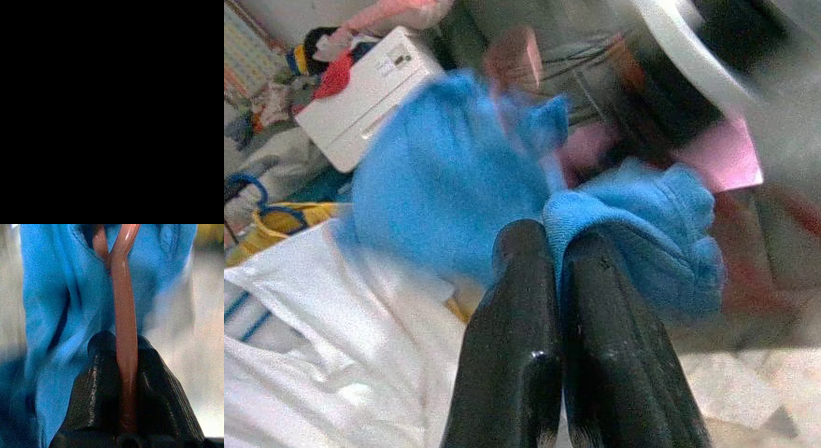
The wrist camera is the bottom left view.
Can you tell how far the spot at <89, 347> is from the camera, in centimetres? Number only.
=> 8.1
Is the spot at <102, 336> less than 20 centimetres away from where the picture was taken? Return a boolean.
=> true
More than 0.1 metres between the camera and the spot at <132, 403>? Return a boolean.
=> false
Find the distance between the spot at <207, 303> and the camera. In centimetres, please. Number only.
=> 79.7
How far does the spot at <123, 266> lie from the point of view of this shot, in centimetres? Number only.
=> 7.9
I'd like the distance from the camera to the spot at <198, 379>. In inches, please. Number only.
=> 28.4
